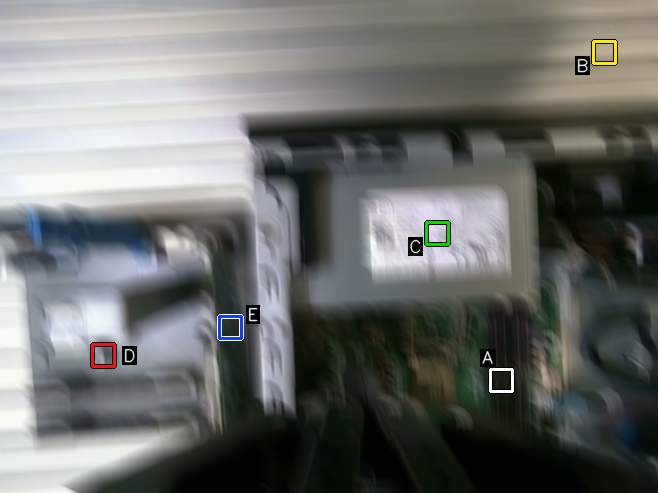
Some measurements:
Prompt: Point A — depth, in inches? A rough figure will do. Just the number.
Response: 14

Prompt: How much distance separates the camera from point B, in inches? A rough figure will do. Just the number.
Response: 15

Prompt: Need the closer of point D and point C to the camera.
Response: point C

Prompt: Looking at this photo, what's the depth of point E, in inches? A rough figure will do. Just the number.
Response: 13

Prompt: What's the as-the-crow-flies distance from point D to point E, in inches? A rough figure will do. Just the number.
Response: 5

